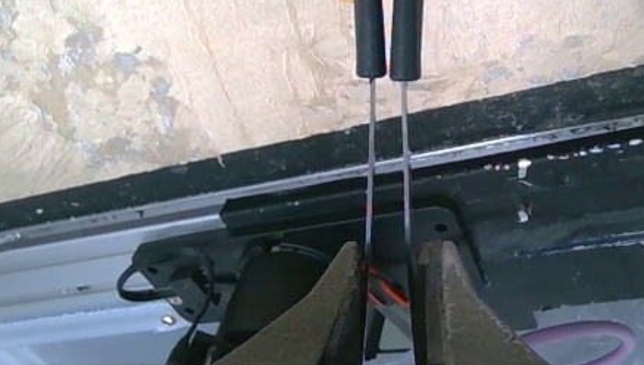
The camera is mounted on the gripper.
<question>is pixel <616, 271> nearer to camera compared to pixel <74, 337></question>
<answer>Yes.</answer>
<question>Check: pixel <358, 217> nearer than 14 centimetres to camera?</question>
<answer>No.</answer>
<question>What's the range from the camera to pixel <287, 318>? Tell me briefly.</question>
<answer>The camera is 10.2 centimetres from pixel <287, 318>.</answer>
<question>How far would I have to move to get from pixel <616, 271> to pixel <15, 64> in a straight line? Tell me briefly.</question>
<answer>I get 31.6 centimetres.</answer>
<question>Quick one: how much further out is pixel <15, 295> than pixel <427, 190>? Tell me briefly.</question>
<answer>Something like 16.0 centimetres.</answer>
